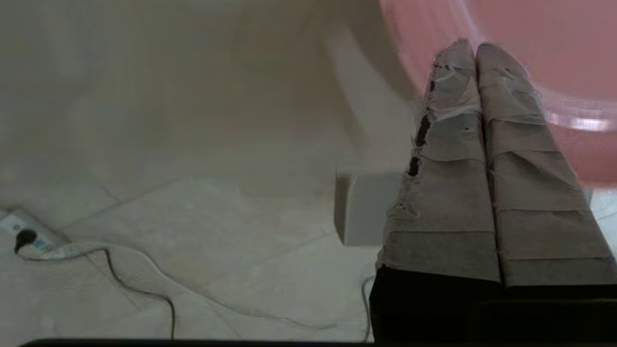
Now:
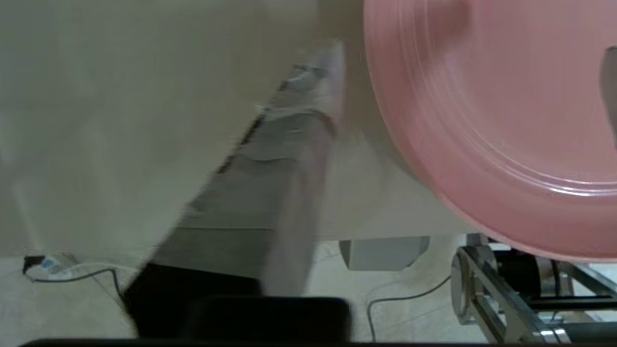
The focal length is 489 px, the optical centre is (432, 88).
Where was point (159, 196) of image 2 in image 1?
[159, 123]
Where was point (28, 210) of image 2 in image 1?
[26, 136]
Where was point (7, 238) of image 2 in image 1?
[5, 165]
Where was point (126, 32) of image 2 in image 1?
out of view
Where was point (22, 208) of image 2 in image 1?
[19, 133]
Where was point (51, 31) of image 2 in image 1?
out of view
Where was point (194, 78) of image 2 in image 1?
out of view
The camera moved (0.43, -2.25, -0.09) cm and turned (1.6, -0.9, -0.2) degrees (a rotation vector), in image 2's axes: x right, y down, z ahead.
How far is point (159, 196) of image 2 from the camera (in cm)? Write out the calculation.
In image 1: (159, 123)
Lens distortion: small
With the camera's turn undone = (159, 123) rotated by (-1.6, 0.9, 0.2) degrees = (168, 135)
Disparity in y = 135 - 196 = -61 px
Pixels from centre = 135 - 88 = 47 px
Depth = (focal length × move down - pixels from centre × move ahead) / disparity = (489 × (-2.25) - 47 × (-0.09)) / (-61) = (-1100.25 - (-4.23)) / (-61) = -1096.02 / (-61) = 18.0 cm
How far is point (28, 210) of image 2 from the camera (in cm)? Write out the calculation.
In image 1: (26, 136)
Lens distortion: small
With the camera's turn undone = (26, 136) rotated by (-1.6, 0.9, 0.2) degrees = (37, 148)
Disparity in y = 148 - 210 = -62 px
Pixels from centre = 148 - 88 = 60 px
Depth = (focal length × move down - pixels from centre × move ahead) / disparity = (489 × (-2.25) - 60 × (-0.09)) / (-62) = (-1100.25 - (-5.4)) / (-62) = -1094.85 / (-62) = 17.7 cm
